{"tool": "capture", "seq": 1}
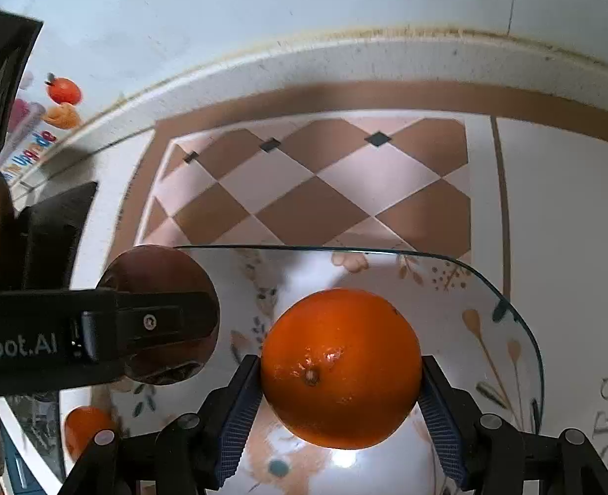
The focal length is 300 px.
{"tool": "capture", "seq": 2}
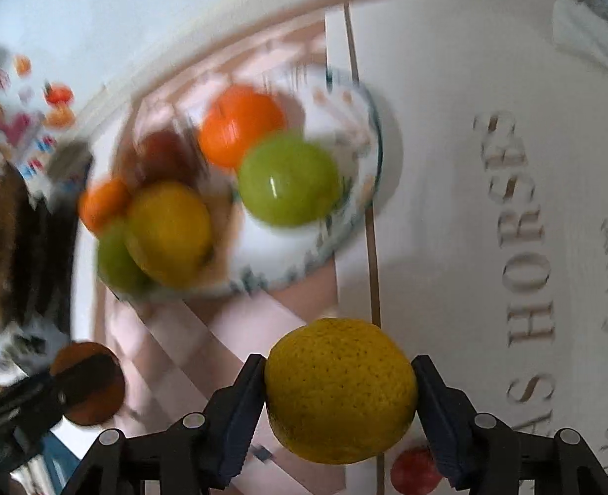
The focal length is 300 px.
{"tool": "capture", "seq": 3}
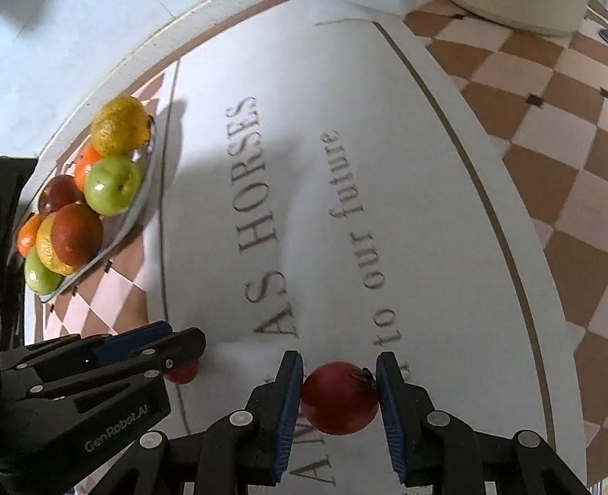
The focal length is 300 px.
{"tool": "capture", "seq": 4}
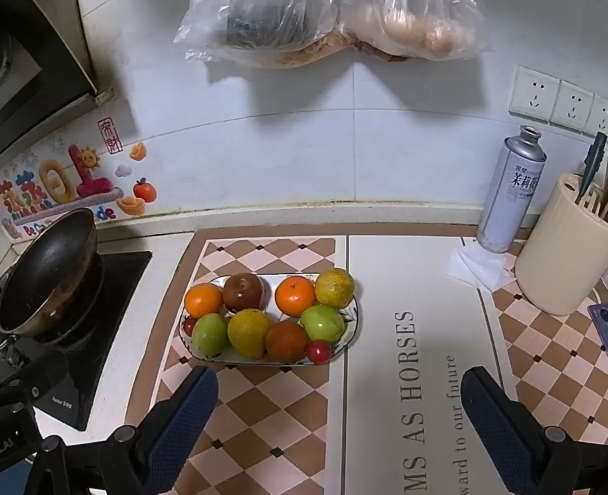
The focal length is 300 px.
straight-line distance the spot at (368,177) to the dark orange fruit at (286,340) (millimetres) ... 329
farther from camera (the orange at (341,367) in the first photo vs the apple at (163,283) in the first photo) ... apple
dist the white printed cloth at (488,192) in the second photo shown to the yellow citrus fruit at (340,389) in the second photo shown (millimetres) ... 133
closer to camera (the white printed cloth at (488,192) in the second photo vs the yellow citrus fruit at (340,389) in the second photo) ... yellow citrus fruit
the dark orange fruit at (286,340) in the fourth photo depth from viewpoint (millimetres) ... 363
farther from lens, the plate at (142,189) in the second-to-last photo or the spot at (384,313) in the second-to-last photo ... plate at (142,189) in the second-to-last photo
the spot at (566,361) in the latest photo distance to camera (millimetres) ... 320
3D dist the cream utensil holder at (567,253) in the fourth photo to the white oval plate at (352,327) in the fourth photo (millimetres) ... 343
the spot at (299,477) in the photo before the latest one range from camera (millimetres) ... 140
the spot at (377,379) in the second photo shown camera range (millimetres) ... 78
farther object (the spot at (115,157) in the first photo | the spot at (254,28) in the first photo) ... spot at (115,157) in the first photo
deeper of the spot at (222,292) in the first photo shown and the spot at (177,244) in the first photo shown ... spot at (177,244) in the first photo shown
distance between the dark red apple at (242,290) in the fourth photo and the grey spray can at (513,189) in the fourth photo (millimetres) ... 456
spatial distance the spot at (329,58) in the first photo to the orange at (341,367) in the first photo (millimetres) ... 217
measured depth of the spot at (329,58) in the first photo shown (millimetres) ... 203
